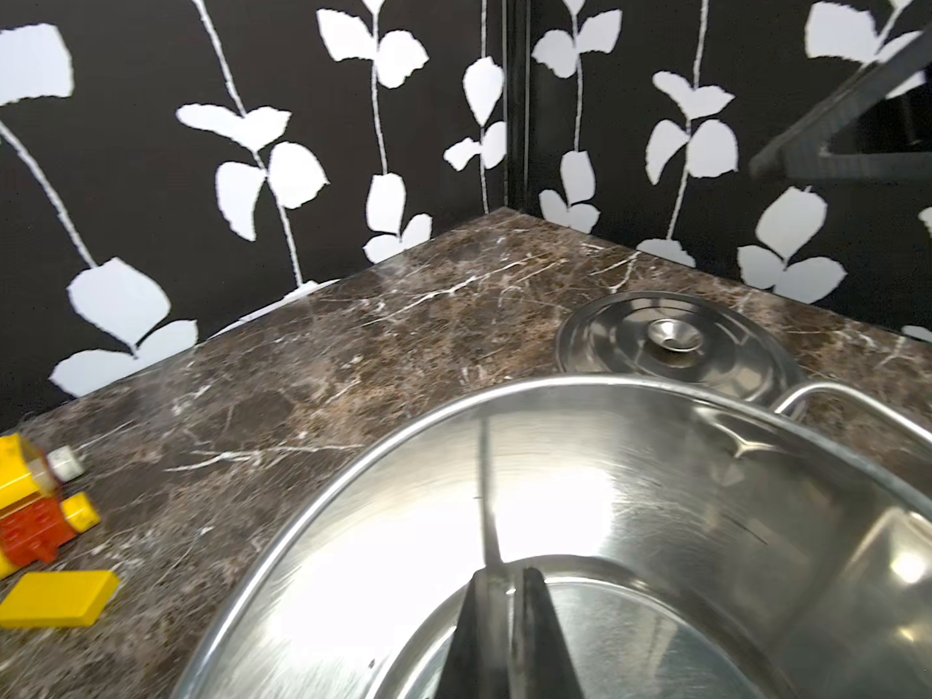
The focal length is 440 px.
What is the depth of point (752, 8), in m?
0.553
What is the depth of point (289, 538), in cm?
16.4
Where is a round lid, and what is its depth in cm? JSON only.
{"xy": [672, 336], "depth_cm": 48.4}
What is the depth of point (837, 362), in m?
0.485
